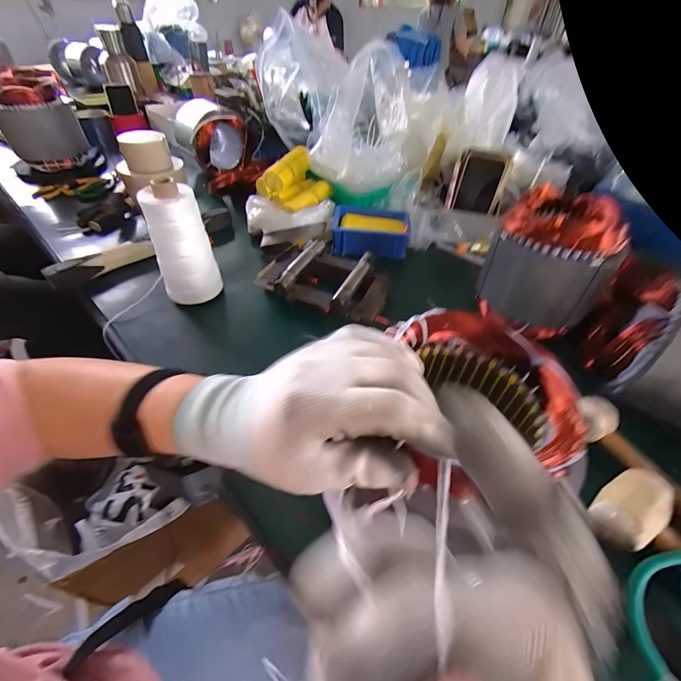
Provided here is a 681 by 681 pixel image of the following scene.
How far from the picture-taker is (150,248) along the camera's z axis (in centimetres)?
59.8

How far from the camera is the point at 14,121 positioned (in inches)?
30.87

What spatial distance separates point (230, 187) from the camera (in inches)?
30.63

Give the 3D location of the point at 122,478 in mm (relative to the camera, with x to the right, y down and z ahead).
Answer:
(-466, 294, 710)

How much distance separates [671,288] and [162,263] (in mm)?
627

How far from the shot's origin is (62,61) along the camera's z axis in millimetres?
1441

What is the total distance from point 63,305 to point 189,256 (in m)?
0.650

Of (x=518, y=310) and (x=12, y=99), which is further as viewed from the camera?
(x=12, y=99)

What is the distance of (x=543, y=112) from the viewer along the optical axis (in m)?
0.829

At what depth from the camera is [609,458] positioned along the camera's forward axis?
1.125 ft

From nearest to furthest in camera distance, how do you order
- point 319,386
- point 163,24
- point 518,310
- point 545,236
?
point 319,386
point 545,236
point 518,310
point 163,24

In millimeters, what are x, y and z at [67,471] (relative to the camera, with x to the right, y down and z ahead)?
(-675, 324, 820)

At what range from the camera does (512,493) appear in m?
0.097

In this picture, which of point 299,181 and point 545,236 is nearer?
point 545,236

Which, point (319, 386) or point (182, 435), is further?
point (182, 435)

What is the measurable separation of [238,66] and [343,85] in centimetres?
137.1

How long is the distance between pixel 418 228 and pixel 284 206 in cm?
27.7

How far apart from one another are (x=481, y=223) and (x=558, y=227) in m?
0.315

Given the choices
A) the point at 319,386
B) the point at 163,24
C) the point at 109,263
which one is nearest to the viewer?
the point at 319,386

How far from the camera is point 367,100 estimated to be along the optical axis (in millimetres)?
753

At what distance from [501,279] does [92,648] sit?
0.647 meters

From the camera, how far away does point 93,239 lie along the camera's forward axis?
2.204ft

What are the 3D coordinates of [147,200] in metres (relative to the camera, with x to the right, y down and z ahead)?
(-0.245, -0.177, 0.421)
